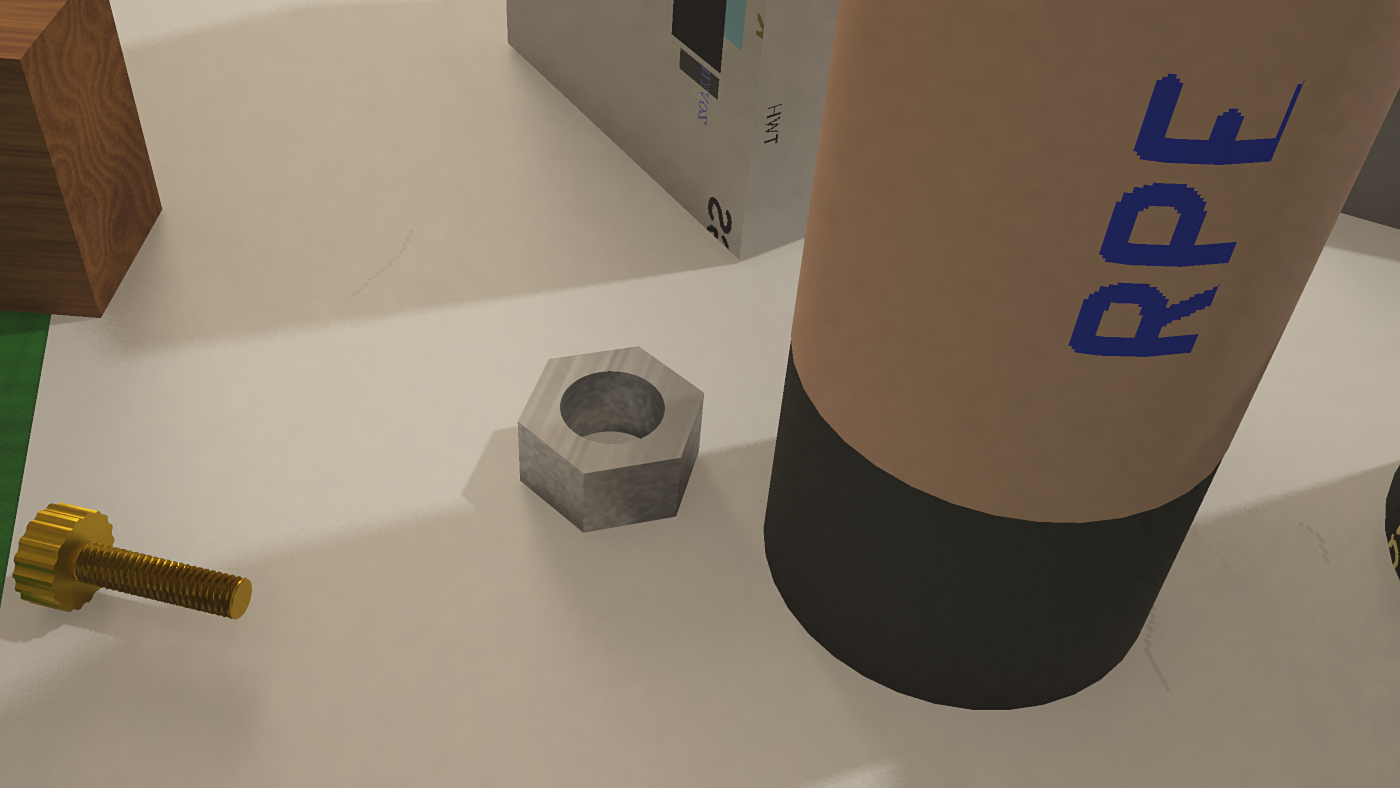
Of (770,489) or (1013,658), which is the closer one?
(1013,658)

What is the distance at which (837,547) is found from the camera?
0.183 meters

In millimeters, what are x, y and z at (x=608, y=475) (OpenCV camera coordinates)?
(-14, 12, 202)

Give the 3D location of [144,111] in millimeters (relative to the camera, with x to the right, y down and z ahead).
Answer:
(-116, -59, 285)

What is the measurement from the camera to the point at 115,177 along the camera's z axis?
9.42 inches

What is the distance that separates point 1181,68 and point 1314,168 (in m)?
0.022

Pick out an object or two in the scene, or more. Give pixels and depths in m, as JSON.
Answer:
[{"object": "nut", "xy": [610, 405], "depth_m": 0.222}]

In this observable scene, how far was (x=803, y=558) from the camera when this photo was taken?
19.2cm

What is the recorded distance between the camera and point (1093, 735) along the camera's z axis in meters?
0.189

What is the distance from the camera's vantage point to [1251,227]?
135 millimetres

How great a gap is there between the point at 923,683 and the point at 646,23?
0.448 feet

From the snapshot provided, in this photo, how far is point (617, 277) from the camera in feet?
0.837

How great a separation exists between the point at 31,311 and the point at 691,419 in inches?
4.73

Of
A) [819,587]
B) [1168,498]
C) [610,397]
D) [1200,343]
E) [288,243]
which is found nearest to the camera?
[1200,343]

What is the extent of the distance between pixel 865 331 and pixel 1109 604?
0.174 ft

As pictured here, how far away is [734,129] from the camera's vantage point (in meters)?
0.245

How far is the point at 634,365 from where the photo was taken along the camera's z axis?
0.218 meters

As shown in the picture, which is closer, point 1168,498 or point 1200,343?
point 1200,343
